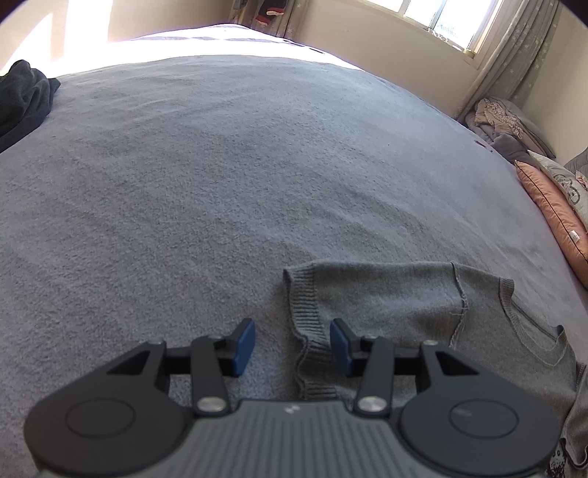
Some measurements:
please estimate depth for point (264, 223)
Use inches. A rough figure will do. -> 9 in
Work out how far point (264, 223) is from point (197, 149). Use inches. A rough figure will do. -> 5 in
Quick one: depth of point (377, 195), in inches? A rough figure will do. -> 12 in
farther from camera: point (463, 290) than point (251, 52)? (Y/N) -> N
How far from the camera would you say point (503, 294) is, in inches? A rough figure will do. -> 11 in
